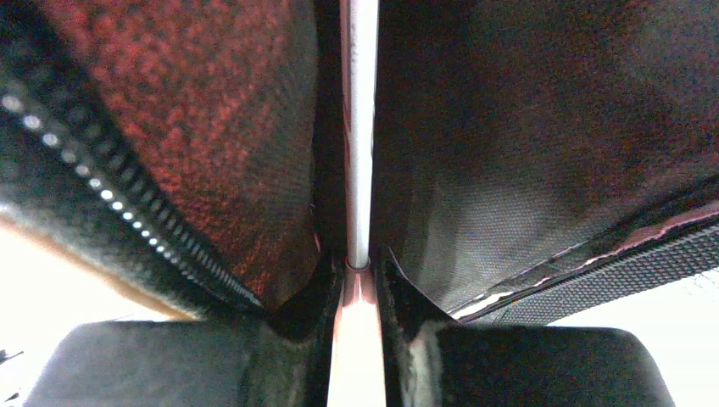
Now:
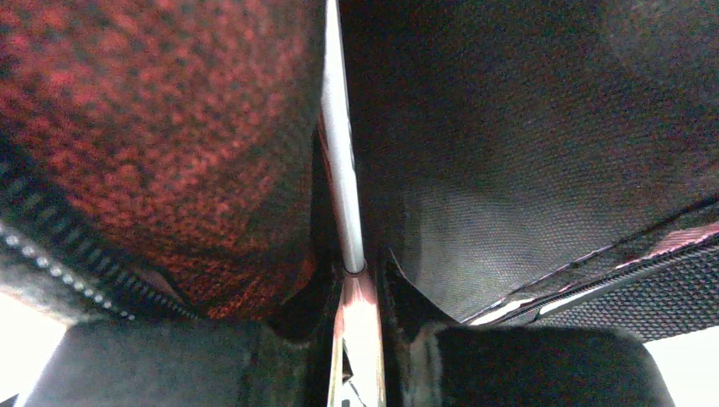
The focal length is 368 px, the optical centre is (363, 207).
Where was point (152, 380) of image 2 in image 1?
on the gripper
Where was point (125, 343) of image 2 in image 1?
on the gripper
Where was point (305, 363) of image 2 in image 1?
on the gripper
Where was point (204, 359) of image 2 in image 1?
on the gripper
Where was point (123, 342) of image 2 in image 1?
on the gripper
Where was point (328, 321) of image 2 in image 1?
on the gripper
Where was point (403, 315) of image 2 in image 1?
on the gripper
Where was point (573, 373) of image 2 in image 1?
on the gripper
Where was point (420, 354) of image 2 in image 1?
on the gripper
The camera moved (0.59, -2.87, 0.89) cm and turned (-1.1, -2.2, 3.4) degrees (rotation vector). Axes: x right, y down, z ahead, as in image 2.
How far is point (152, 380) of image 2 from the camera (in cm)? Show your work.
Match in image 1: it moves with the camera, so can't triangulate
Estimated depth ~ 3.1 cm
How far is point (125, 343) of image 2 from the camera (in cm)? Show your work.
Match in image 1: it moves with the camera, so can't triangulate
Estimated depth ~ 3.3 cm
